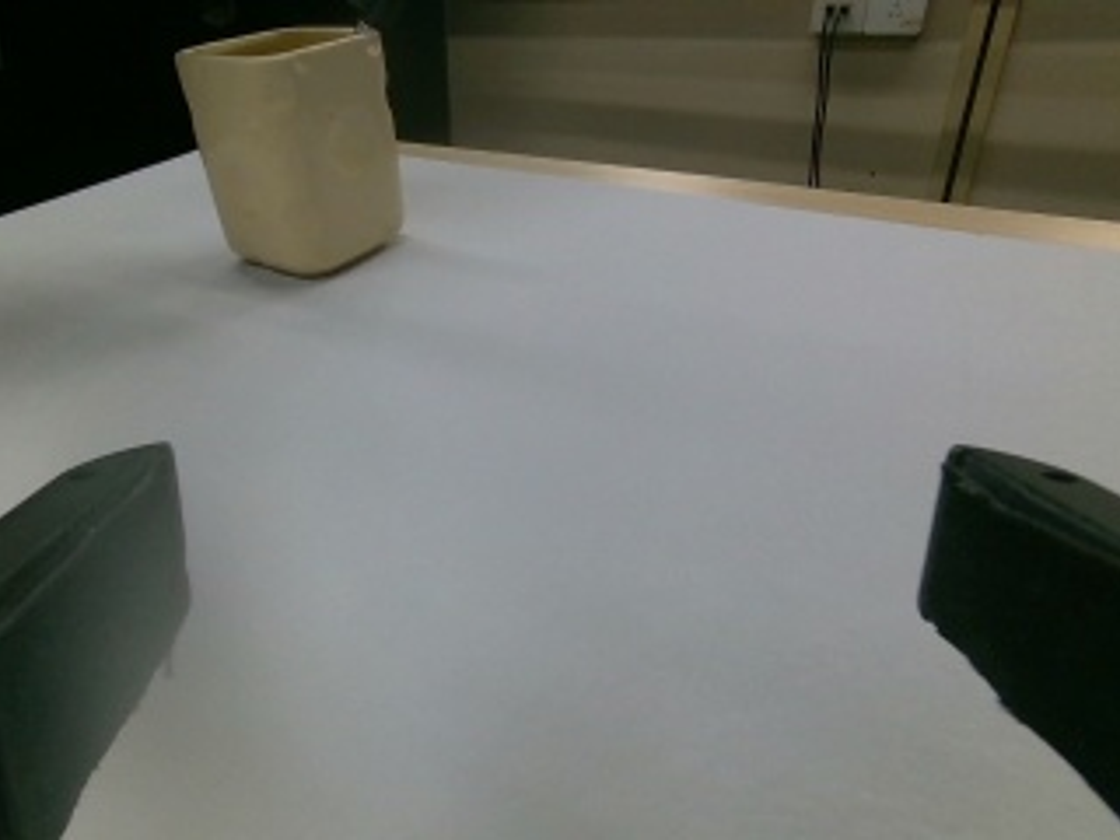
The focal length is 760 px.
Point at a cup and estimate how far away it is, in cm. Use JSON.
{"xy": [285, 85], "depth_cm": 34.0}
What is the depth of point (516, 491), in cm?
24.1
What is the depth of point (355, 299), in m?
0.372
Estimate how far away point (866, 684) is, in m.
0.173
